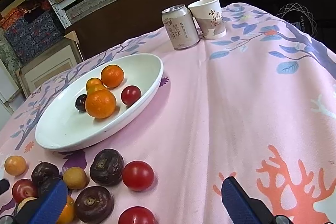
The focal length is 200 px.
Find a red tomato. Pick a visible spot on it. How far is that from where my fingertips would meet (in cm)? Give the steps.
Where the fingertips would meet: at (147, 179), depth ≈ 12.9 cm
Red tomato: at (130, 94), depth ≈ 28.1 cm
Ahead = object depth − fingertip depth = 28.1 − 12.9 = 15.2 cm
Right of the fingertips ≈ -2.2 cm
Down from the fingertips ≈ -7.8 cm
Total distance = √(ahead² + right² + down²) = √(15.2² + (-2.2)² + (-7.8)²) = 17.2 cm
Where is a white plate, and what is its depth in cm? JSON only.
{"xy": [66, 126], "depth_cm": 34.5}
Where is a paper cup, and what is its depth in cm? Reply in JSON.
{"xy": [209, 17], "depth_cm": 34.9}
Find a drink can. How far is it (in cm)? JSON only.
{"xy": [179, 28], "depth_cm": 37.3}
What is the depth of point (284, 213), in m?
0.110
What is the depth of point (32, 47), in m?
1.341
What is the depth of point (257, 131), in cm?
16.8
